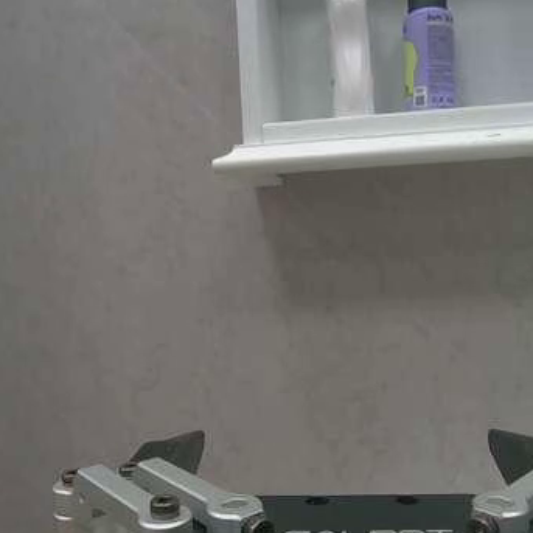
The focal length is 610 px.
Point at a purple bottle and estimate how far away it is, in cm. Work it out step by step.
Location: (429, 36)
Edges: (404, 43), (452, 43)
Apparent size = 452 − 404 = 48 px
Actual size ≈ 4.0 cm
Depth = focal length × actual size ÷ apparent size = 610 × 4.0 ÷ 48 = 50.8 cm
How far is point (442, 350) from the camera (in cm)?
58.6
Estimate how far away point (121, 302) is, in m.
0.637
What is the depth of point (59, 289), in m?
0.646
